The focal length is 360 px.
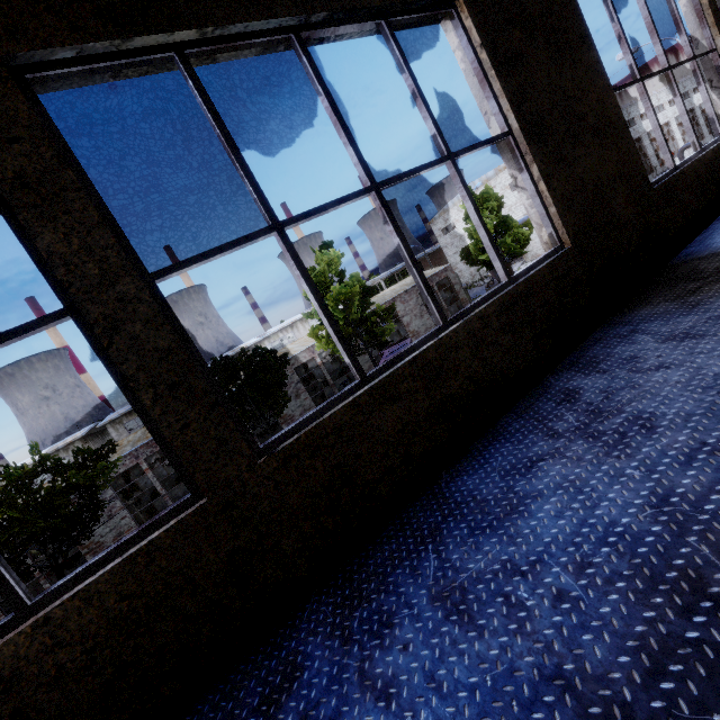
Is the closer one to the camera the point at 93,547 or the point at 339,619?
the point at 339,619

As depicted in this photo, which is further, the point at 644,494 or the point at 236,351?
the point at 236,351

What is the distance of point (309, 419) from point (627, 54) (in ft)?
21.1

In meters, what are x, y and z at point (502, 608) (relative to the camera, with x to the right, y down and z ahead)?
(0.64, 1.11, 1.61)

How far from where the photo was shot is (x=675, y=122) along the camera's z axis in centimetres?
5238

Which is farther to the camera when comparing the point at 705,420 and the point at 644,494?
the point at 705,420

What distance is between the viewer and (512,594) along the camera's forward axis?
1.64m

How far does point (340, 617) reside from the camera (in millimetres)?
2045

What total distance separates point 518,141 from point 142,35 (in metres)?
3.32

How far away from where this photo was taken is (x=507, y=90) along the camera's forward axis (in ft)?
11.8

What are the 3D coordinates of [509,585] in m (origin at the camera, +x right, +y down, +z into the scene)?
(0.70, 1.06, 1.69)

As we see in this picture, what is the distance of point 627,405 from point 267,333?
47383mm

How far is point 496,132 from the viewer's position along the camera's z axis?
3814 mm

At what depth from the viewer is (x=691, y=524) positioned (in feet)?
4.98

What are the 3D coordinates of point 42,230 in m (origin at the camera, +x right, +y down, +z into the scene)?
(-1.70, -0.70, 1.93)

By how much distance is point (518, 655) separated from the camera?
4.61 feet

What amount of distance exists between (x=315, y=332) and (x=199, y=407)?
1791 centimetres

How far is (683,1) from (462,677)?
32.6 ft

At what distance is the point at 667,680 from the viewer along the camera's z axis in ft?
3.70

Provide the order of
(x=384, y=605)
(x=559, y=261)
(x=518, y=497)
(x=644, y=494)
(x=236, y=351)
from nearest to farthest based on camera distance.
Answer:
(x=644, y=494), (x=384, y=605), (x=518, y=497), (x=559, y=261), (x=236, y=351)

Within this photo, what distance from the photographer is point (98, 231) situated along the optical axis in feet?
6.68

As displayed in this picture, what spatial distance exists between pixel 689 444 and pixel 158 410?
9.54 feet

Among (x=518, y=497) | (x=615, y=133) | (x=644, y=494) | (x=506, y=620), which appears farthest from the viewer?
(x=615, y=133)
